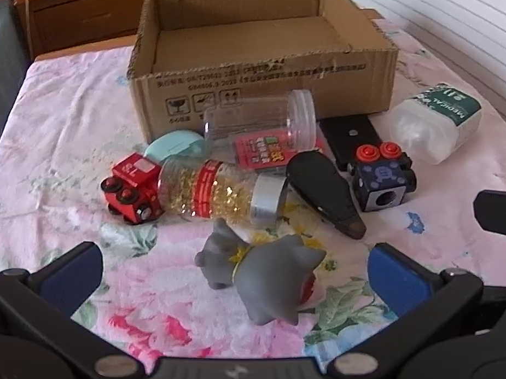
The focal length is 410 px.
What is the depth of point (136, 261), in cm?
29.2
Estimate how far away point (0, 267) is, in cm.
28.6
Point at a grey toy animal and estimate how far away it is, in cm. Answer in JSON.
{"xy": [272, 274], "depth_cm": 23.3}
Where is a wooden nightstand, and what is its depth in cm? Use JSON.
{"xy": [96, 3], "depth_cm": 116.3}
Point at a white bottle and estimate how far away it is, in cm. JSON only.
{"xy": [430, 124], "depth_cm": 33.1}
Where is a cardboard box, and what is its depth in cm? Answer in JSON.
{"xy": [230, 42], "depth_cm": 52.0}
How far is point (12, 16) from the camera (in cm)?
107.8
